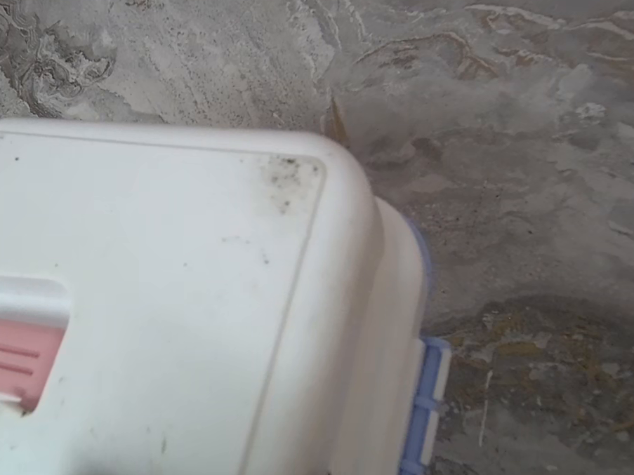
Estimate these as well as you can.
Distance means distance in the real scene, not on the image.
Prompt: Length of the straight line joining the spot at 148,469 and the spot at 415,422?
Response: About 66 mm, straight-line.

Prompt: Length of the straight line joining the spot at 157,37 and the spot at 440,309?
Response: About 251 mm, straight-line.

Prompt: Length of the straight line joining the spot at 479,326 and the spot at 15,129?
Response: About 185 mm, straight-line.

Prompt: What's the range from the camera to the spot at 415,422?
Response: It's roughly 123 mm from the lens.

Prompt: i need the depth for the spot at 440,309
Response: Depth: 216 mm.

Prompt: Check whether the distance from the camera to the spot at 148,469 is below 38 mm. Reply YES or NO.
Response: NO.

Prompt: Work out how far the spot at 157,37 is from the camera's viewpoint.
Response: Somewhere near 320 mm.

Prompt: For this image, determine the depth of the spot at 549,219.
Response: It's about 222 mm away.

